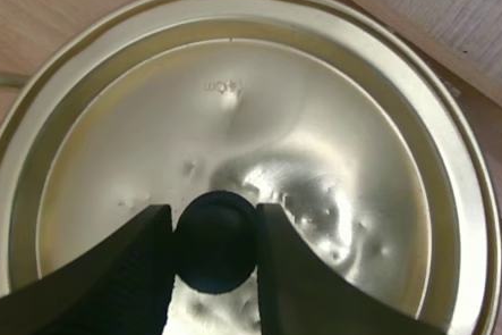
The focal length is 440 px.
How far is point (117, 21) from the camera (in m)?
0.153
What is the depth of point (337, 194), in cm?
14.2
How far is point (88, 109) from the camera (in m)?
0.156
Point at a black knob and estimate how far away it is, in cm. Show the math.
Location: (215, 239)
Endpoints: (215, 191), (215, 294)
Apparent size = 294 - 191 = 103 px
True size: about 2.9 cm
Depth = focal length * true size / apparent size = 440 * 2.9 / 103 = 12.4 cm
